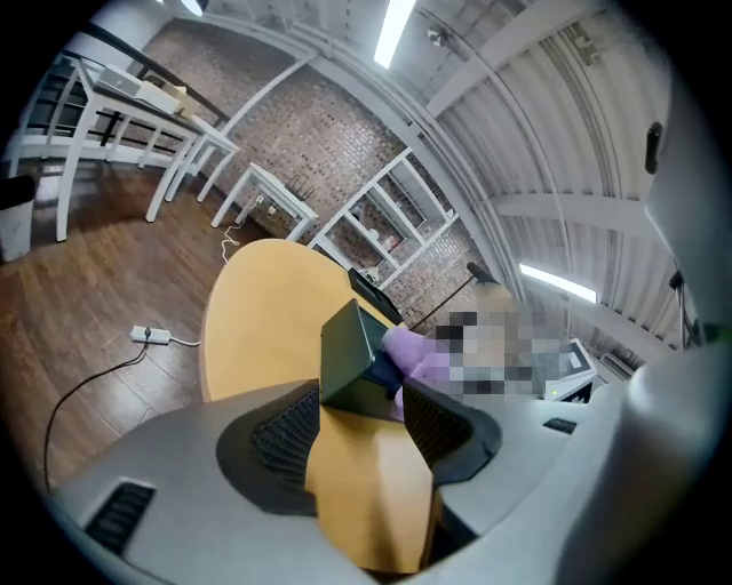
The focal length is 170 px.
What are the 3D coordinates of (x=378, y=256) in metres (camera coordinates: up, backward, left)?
(0.515, -2.556, -0.190)

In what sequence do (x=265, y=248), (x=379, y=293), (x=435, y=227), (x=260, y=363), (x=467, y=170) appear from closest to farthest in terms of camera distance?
(x=260, y=363), (x=265, y=248), (x=379, y=293), (x=467, y=170), (x=435, y=227)

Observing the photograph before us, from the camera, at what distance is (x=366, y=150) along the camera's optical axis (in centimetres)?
200.4

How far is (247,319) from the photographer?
0.185 metres

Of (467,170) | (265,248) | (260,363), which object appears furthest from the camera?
(467,170)

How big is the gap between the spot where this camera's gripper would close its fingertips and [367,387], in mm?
77

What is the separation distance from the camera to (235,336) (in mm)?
154

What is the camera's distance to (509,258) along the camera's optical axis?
2.401 m

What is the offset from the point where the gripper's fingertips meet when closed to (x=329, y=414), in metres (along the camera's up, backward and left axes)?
(-0.089, -0.062, 0.048)

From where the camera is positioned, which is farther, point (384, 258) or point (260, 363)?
point (384, 258)

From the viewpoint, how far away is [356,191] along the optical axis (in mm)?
2207

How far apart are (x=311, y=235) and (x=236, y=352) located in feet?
7.988

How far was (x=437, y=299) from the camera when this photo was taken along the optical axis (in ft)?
9.856

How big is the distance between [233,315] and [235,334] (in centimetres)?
2.6

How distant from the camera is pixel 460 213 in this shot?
2.448 metres

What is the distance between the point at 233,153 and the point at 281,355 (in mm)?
2339

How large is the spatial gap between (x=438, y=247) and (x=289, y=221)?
90.49 inches

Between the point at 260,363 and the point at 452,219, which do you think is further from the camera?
the point at 452,219

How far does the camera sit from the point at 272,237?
2235 millimetres

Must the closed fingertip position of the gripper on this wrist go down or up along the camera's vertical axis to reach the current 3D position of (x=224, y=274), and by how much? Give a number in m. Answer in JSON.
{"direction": "up", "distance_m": 0.075}

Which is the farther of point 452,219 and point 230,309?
point 452,219

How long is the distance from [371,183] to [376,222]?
78.2 centimetres

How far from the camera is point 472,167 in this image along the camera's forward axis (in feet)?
6.656

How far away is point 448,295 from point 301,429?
10.920ft

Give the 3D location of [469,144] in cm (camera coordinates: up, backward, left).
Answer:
(204.1, -175.7, -144.9)

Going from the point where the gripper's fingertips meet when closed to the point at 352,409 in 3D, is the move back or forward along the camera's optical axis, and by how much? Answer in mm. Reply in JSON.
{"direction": "forward", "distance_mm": 79}

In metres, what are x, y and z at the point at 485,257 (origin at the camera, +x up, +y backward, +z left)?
(0.612, -2.794, -2.217)
